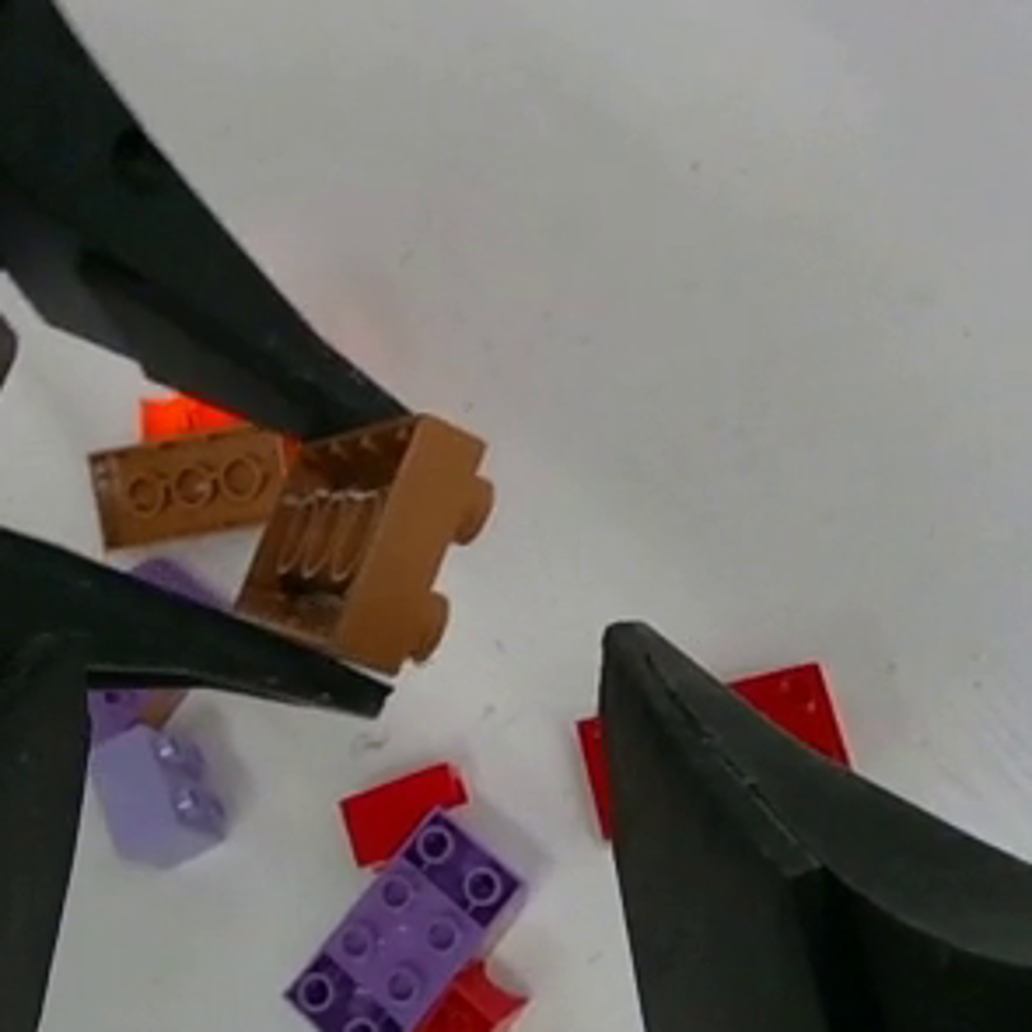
What's the purple brick near 148,774's width in meters? Format: JSON -> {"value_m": 0.030}
Please tell me the depth of the purple brick near 148,774 as seen from the camera. Give it in meters. Format: JSON -> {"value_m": 0.372}
